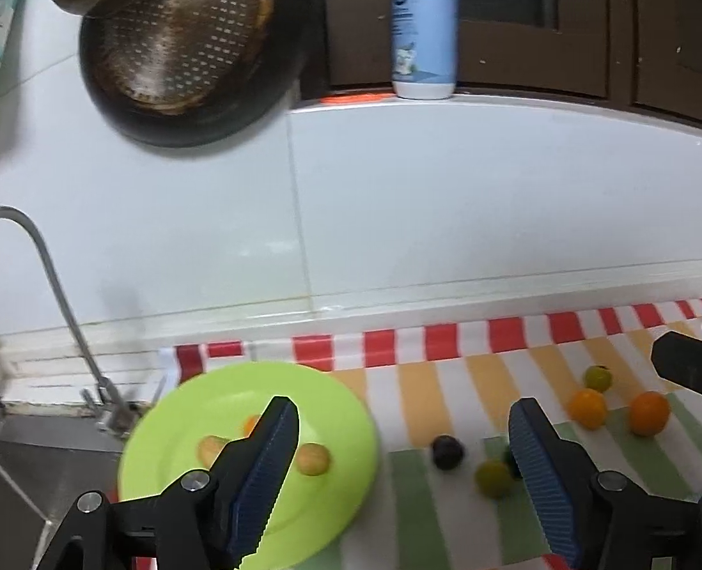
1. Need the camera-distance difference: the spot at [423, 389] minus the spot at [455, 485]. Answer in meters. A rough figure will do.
Approximately 0.10 m.
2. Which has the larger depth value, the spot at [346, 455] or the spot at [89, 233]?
The spot at [89, 233] is farther.
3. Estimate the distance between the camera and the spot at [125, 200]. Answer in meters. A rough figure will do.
Roughly 0.34 m.
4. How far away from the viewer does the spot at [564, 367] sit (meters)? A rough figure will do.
0.35 m or so.
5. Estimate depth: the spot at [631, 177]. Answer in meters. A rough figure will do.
0.35 m from the camera.
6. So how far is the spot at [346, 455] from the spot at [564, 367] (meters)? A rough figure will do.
Around 0.24 m.
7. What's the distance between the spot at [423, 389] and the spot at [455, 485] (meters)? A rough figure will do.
0.11 m or so.
